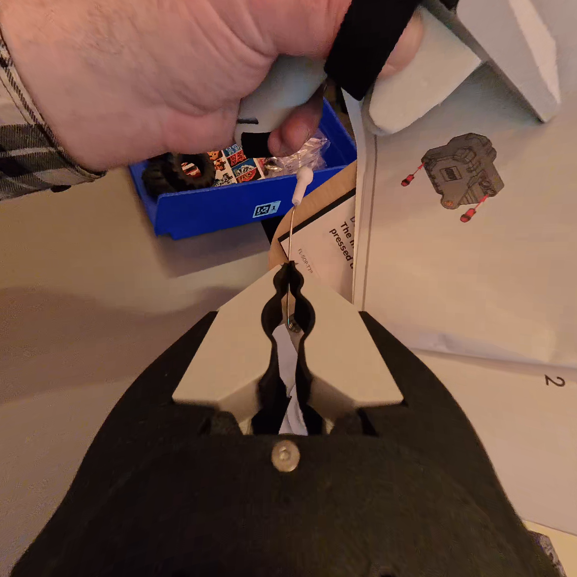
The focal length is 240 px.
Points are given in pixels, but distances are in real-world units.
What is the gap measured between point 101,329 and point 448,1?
35.4 centimetres

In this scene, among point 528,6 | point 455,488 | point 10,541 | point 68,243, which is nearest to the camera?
point 455,488

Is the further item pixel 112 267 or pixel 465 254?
pixel 112 267

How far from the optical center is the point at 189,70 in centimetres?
10.0

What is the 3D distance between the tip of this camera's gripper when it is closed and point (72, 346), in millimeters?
263

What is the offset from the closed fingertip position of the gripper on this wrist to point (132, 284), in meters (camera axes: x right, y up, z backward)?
(-0.191, -0.010, -0.144)

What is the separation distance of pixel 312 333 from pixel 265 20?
4.53 inches

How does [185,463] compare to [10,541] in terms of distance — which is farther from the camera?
[10,541]

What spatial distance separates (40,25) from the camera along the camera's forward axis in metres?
0.090

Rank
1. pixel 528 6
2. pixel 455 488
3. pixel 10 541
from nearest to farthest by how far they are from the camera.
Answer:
1. pixel 455 488
2. pixel 528 6
3. pixel 10 541

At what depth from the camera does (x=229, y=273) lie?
0.338 m

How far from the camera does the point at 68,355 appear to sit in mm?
253

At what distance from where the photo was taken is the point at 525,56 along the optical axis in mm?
91

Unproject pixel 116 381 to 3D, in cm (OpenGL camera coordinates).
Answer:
(-18.2, -9.8, -25.6)

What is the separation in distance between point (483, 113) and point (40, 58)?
0.619 feet

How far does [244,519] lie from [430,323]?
0.380 ft

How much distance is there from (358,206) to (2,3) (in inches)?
6.50

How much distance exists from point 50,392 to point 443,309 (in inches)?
13.58

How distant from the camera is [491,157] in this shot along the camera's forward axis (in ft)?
0.378

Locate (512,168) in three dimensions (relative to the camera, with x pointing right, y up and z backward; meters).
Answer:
(0.103, 0.055, -0.112)

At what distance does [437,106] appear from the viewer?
0.406 ft

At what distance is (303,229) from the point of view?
0.163m

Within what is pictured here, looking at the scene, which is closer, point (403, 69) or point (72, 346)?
point (403, 69)

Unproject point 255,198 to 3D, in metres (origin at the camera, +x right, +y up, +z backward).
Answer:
(-0.043, 0.116, -0.312)

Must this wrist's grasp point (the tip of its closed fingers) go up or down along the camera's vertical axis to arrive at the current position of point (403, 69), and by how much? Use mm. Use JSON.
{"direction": "up", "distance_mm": 79}

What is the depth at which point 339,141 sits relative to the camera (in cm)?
36.4

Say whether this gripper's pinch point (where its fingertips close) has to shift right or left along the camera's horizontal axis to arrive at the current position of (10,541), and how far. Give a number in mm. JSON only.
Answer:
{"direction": "left", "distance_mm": 227}
